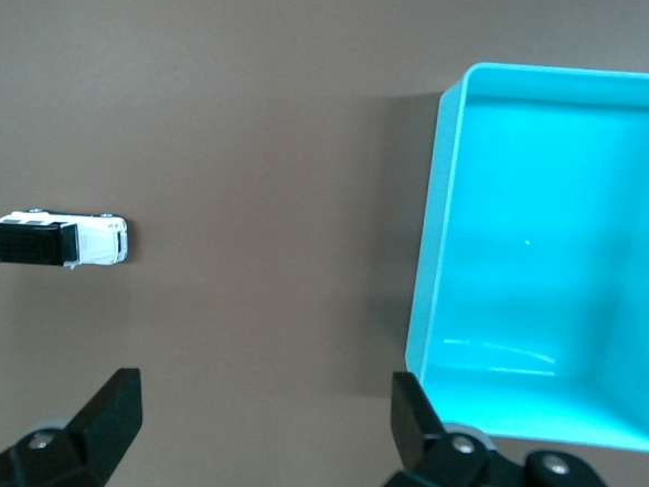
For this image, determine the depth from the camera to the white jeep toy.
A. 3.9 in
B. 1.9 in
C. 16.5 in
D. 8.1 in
C. 16.5 in
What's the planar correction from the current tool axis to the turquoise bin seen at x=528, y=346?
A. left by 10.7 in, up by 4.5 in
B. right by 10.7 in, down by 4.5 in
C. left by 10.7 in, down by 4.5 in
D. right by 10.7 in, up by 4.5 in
B. right by 10.7 in, down by 4.5 in
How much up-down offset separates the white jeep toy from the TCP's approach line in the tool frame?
up by 0.7 in
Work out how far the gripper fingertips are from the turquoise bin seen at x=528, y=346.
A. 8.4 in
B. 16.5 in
B. 16.5 in
